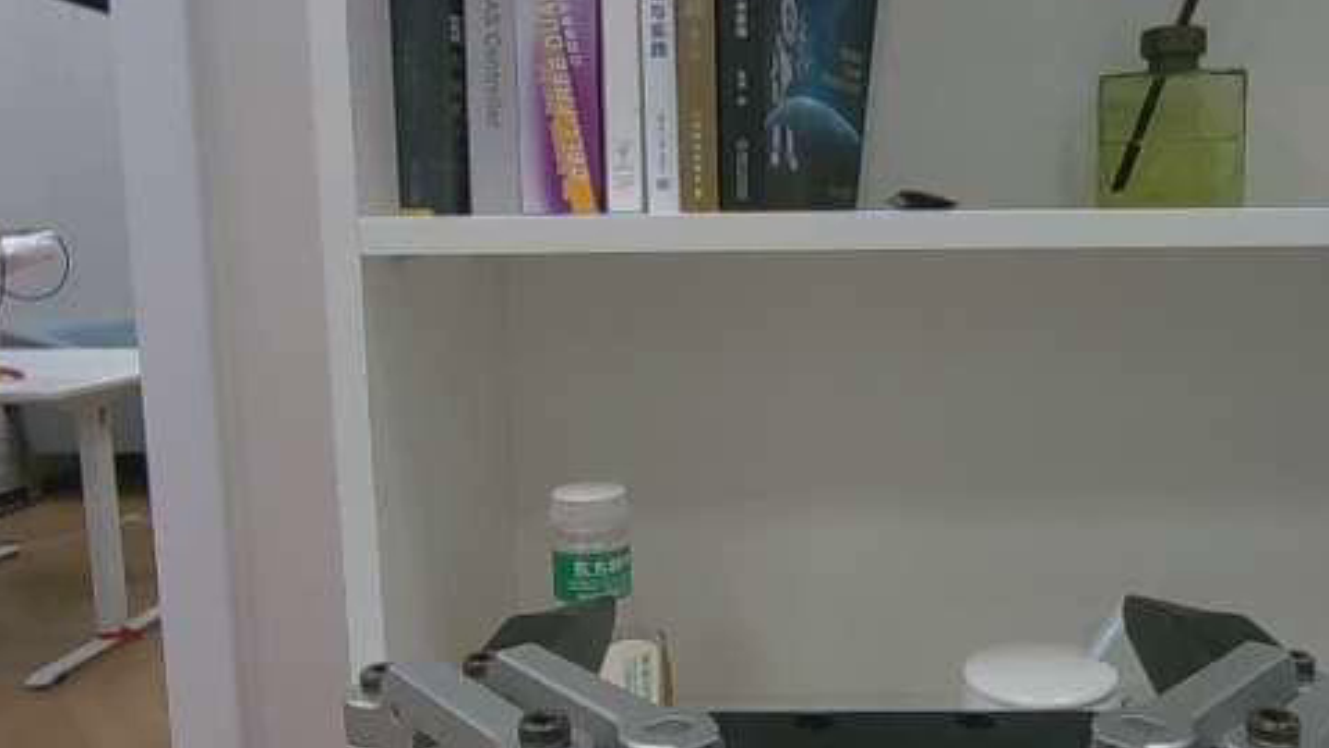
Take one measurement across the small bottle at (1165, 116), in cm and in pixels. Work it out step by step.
Physical span ≈ 8.6 cm
Endpoints: (1100, 116), (1244, 116)
Span in the image = 1244 − 1100 = 144 px
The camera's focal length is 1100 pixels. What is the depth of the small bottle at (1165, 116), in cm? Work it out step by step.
Distance = focal length × physical span / span in the image = 1100 × 8.6 / 144 = 65.7 cm
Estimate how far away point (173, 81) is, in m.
0.745
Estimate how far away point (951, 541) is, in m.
0.783
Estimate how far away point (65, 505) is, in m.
4.285
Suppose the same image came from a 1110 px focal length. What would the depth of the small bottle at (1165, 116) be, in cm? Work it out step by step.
Distance = focal length × physical span / span in the image = 1110 × 8.6 / 144 = 66.3 cm
